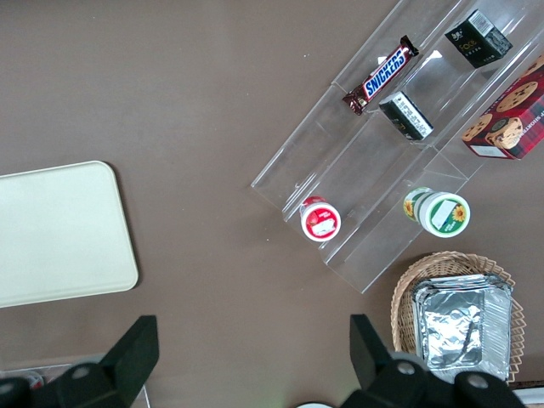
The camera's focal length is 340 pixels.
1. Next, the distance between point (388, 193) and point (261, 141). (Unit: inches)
9.7
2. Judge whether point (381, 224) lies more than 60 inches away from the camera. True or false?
false
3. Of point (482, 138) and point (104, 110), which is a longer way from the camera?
point (104, 110)
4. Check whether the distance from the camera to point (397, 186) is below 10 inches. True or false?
false
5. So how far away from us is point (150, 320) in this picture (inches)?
5.3
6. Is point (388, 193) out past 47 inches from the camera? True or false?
false
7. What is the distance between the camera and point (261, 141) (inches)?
23.8
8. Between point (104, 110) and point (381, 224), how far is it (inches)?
21.1
